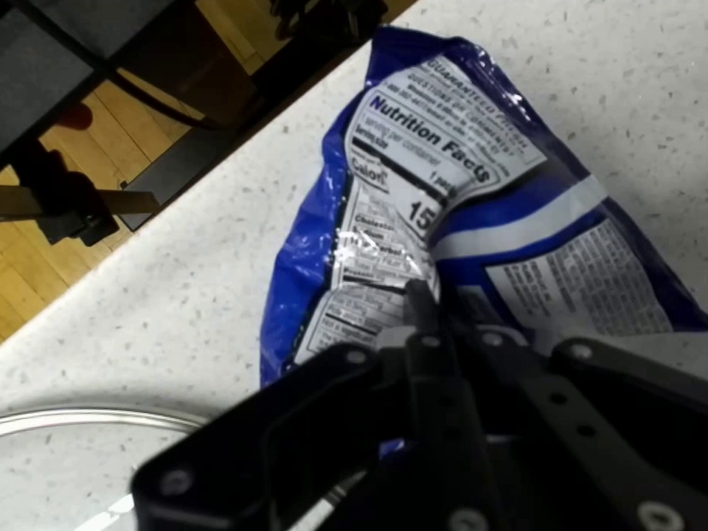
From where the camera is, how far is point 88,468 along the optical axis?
211 mm

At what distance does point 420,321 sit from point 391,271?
1.02 inches

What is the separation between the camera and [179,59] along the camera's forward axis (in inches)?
19.38

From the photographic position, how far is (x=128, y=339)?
205mm

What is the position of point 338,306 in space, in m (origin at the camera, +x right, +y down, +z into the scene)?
(-0.005, 0.012, 0.162)

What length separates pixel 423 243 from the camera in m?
0.157

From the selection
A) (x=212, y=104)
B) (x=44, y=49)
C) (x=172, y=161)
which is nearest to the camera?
(x=44, y=49)

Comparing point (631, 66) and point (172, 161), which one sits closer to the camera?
point (631, 66)

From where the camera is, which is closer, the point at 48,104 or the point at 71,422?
the point at 71,422

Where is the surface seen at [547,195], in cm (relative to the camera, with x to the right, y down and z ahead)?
(5.5, -2.0, 15.5)

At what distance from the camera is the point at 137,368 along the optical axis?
206 millimetres

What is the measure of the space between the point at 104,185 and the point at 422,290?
1055 mm

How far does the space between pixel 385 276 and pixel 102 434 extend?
0.135 meters

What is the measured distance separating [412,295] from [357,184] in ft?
0.122

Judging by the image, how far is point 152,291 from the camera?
0.664 feet

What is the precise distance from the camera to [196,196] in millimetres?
199

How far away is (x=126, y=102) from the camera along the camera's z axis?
1.036 meters
